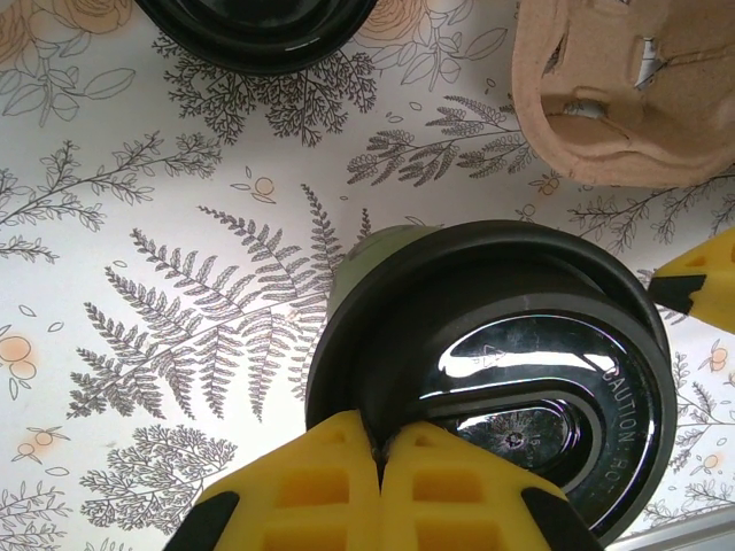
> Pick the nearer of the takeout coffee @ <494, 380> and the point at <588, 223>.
The takeout coffee @ <494, 380> is nearer.
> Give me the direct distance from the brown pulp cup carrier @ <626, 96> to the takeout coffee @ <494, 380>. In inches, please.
Close to 6.9 in.
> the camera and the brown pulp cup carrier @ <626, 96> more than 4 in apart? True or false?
True.
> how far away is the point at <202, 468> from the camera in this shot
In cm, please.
21.4 cm, roughly.
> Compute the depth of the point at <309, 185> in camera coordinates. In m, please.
Somewhere near 0.190 m.
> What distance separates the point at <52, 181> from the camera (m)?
I'd say 0.174 m.
